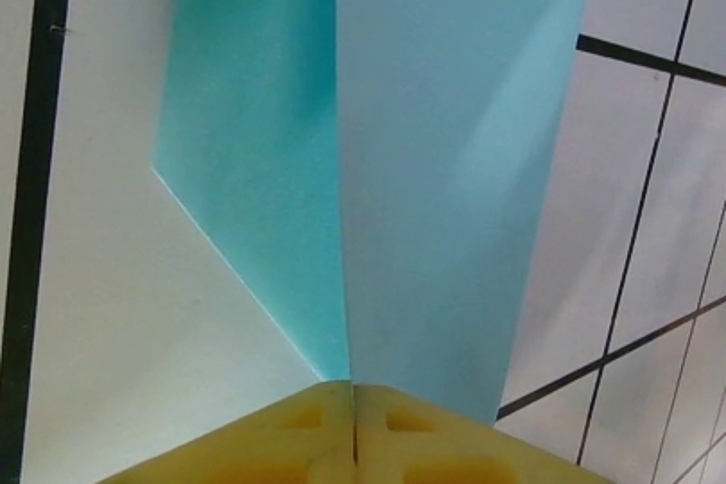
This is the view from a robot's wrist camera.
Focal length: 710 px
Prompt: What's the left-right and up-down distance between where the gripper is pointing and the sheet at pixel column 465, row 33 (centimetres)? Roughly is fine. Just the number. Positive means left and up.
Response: -2, 3

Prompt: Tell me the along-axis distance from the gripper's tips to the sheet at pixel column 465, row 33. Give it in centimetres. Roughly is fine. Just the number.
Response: 7

